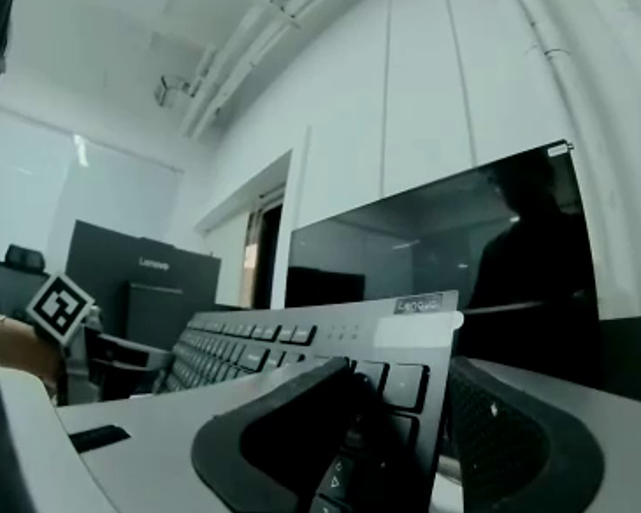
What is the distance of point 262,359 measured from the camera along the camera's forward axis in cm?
15.3

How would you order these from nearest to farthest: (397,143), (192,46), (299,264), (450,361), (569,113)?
(450,361), (569,113), (299,264), (397,143), (192,46)

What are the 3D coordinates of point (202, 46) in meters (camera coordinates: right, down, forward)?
(-1.552, -2.392, 2.642)

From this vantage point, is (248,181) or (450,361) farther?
(248,181)

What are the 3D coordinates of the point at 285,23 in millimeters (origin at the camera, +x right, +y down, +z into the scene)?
(-336, -1546, 1466)

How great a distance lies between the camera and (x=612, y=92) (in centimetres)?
25.5

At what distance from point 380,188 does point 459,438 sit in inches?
30.04

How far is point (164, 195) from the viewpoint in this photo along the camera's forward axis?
2858 mm

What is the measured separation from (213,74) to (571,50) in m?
2.56

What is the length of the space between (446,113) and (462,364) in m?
0.75

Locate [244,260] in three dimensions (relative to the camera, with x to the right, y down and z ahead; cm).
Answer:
(-56.3, 3.6, 203.3)

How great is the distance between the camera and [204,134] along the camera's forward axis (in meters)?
3.09

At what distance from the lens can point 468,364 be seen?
0.276 feet

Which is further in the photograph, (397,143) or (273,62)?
(273,62)

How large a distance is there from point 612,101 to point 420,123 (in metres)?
0.51

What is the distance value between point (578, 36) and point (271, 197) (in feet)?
5.97

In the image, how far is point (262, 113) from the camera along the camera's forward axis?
1976 millimetres

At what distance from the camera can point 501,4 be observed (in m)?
0.41

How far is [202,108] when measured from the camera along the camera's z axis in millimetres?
2558

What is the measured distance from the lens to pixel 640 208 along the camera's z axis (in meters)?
0.23

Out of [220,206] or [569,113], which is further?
[220,206]

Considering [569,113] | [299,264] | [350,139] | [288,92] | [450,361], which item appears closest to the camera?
[450,361]

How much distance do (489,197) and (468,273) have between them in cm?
9.9
